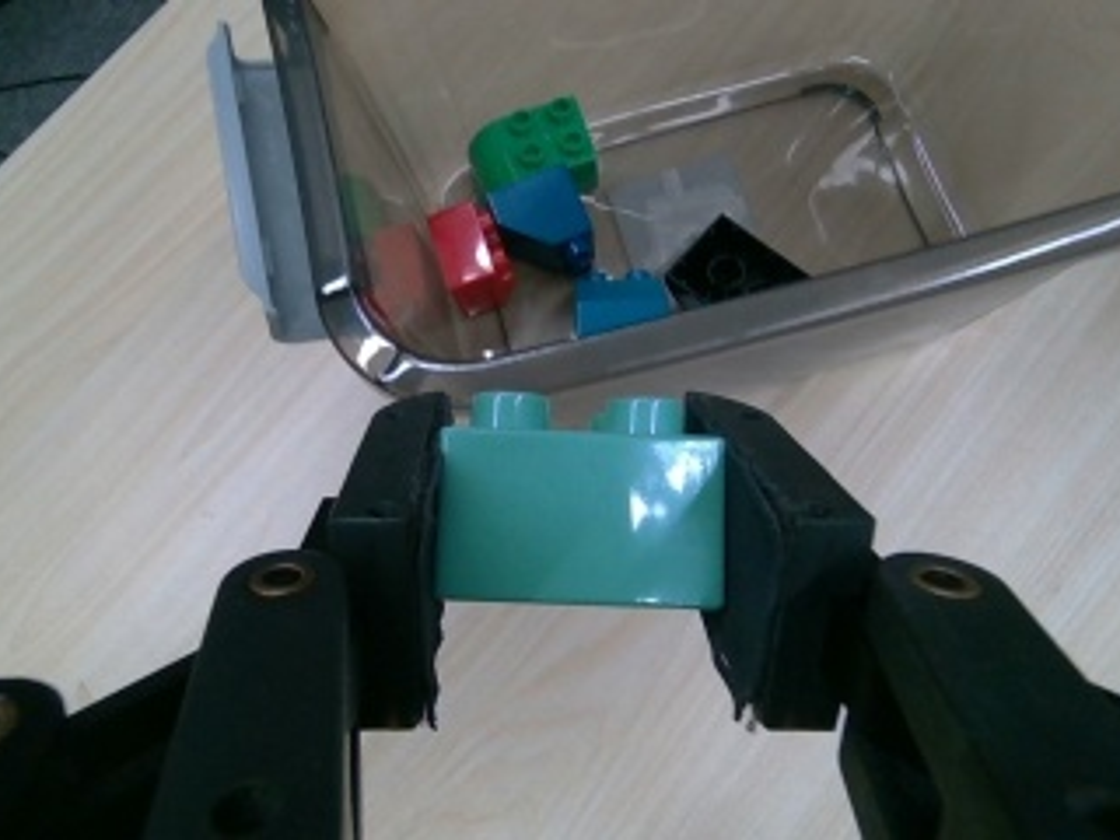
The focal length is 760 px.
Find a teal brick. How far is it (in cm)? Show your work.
Position in the image: (582, 523)
Edges: (578, 602), (583, 430)
Apparent span = √((583 - 578)² + (602 - 430)²) = 172 px
True span ≈ 2.0 cm
Distance = focal length · true span / apparent span = 760 · 2.0 / 172 = 8.8 cm
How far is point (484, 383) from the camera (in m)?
0.166
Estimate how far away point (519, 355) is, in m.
0.167
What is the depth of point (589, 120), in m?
0.316
